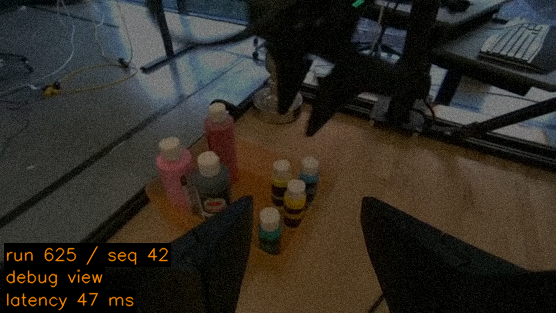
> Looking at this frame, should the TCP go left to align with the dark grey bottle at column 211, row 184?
Yes
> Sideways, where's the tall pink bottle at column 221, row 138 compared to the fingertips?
I'd say 11.0 centimetres to the left.
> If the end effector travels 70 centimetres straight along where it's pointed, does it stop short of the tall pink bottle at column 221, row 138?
No
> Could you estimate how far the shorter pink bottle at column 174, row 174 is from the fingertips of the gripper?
Estimated at 32.2 centimetres.
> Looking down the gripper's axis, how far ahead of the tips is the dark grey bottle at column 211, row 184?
23.8 centimetres more.
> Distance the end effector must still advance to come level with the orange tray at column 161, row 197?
30.1 centimetres ahead.
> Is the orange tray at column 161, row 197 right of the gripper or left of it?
My answer: left.
